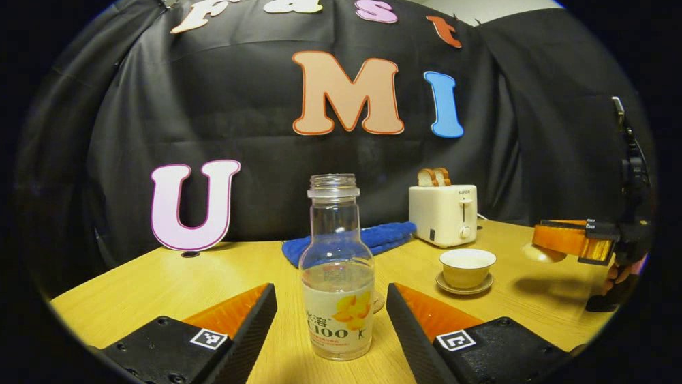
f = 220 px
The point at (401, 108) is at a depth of 0.641 m.
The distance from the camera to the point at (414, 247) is 0.503 m.
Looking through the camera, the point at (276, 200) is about 0.578 m away.
